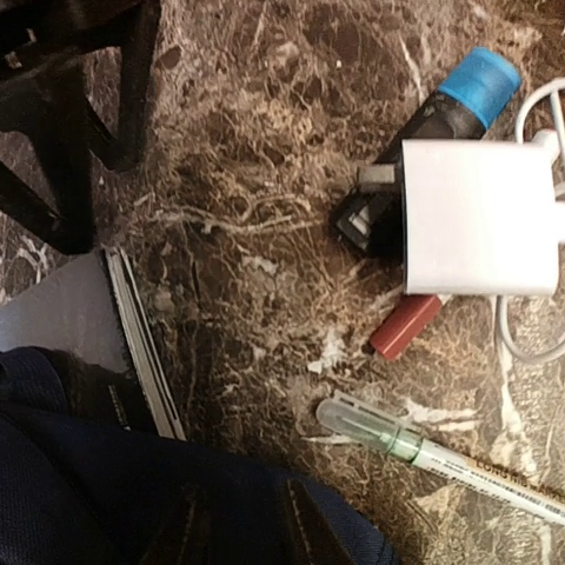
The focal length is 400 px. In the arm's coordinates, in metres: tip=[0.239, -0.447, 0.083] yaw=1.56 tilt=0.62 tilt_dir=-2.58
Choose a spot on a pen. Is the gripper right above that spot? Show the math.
Pen: pixel (445, 452)
Going straight down, the gripper lands at: (305, 428)
Error right in the image ≈ 0.058 m
Error up in the image ≈ -0.007 m
Image right, in the arm's axes = (cos(yaw), sin(yaw)) = (cos(1.56), sin(1.56)) = (0.011, 1.000)
Image up, in the arm's axes = (-sin(yaw), cos(yaw)) = (-1.000, 0.011)
Move = error right × image right + error up × image up = 0.058 × (0.011, 1.000) + (-0.007) × (-1.000, 0.011) = (0.008, 0.058) m
Goal = tip + move = (0.239, -0.447) + (0.008, 0.058) = (0.247, -0.389) m
Length of the move = √(0.008² + 0.058²) = 0.059 m
Lined up (within 0.02 m)? 0.059 ≥ 0.02, so no
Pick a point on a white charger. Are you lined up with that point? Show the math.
White charger: pixel (482, 218)
Going straight down, the gripper lands at: (305, 428)
Error right in the image ≈ 0.066 m
Error up in the image ≈ 0.074 m
Image right, in the arm's axes = (cos(yaw), sin(yaw)) = (cos(1.56), sin(1.56)) = (0.011, 1.000)
Image up, in the arm's axes = (-sin(yaw), cos(yaw)) = (-1.000, 0.011)
Move = error right × image right + error up × image up = 0.066 × (0.011, 1.000) + 0.074 × (-1.000, 0.011) = (-0.073, 0.067) m
Goal = tip + move = (0.239, -0.447) + (-0.073, 0.067) = (0.166, -0.380) m
Length of the move = √((-0.073)² + 0.067²) = 0.099 m
Lined up (within 0.02 m)? 0.099 ≥ 0.02, so no
